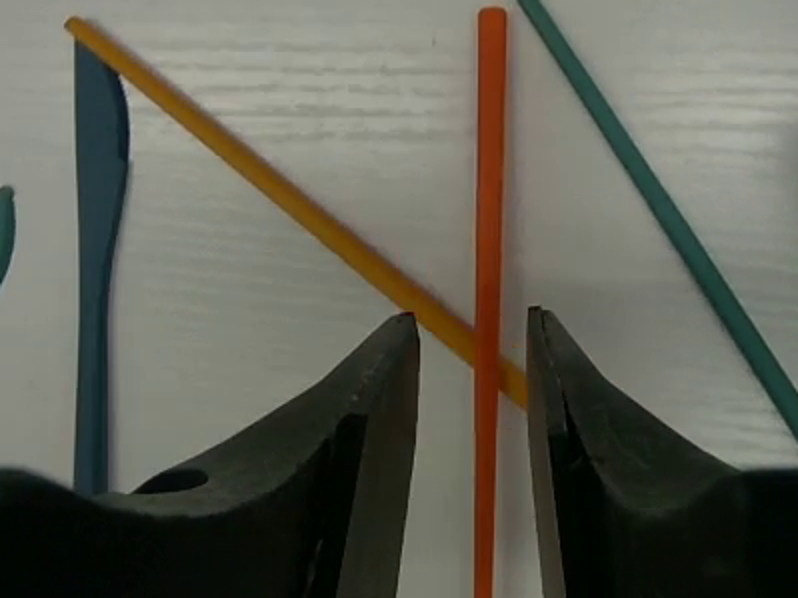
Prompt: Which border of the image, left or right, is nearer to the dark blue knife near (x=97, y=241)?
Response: left

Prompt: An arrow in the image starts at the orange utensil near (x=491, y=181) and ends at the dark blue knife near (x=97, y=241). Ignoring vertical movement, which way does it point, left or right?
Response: left

